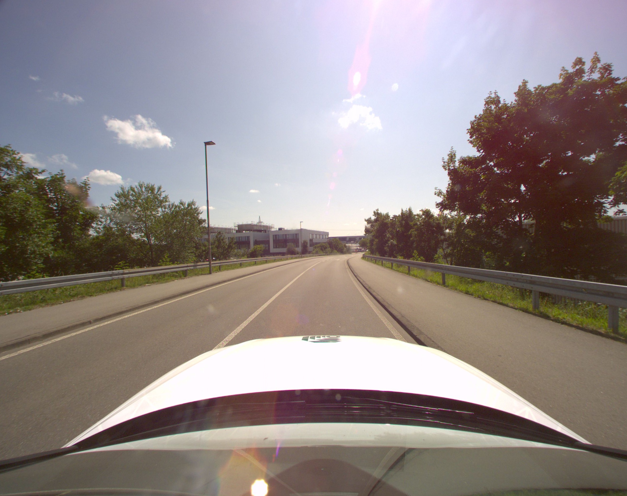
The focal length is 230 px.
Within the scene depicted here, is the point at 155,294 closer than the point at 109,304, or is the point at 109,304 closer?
the point at 109,304

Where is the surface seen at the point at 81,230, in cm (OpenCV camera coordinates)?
(-1266, -83, 1255)

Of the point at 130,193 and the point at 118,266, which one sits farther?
the point at 130,193

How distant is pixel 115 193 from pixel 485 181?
67.8 feet

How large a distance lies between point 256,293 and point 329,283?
138 inches

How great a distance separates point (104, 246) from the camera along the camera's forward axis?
46.6 feet

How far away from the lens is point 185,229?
55.0 ft

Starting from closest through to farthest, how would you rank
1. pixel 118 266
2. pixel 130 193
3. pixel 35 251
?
pixel 35 251
pixel 118 266
pixel 130 193

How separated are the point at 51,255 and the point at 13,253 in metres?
0.80

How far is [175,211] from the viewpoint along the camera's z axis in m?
15.3

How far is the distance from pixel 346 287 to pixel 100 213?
13.3 metres

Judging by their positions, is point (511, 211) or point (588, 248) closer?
point (588, 248)

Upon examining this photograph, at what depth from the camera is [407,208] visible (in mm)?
24468

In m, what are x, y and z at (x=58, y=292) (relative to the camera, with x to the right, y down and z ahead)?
(-8.01, 1.40, 7.24)

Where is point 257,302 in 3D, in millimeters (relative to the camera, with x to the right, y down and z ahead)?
(-1786, 1623, 6908)

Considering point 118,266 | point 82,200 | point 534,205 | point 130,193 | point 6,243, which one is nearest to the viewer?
point 6,243

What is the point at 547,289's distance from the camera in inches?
174

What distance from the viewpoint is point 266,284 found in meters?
10.4

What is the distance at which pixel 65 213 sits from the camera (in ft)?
39.8

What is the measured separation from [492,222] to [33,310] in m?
17.8

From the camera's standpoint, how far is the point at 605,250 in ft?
27.7

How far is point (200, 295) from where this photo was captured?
8009 millimetres

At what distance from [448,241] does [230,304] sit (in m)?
19.5
